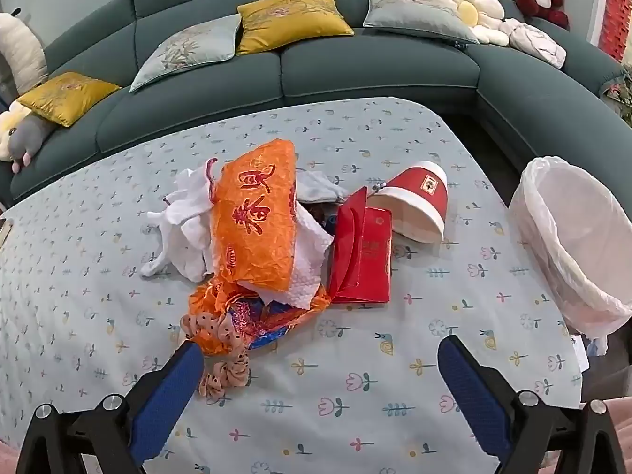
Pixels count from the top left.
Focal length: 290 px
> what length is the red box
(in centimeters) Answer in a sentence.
The maximum extent of the red box is roughly 9.7 cm.
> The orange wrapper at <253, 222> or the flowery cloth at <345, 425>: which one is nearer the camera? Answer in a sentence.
Between the flowery cloth at <345, 425> and the orange wrapper at <253, 222>, the nearer to the camera turns out to be the flowery cloth.
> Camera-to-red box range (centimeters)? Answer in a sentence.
Relative to the camera, the red box sits at a depth of 23.1 cm.
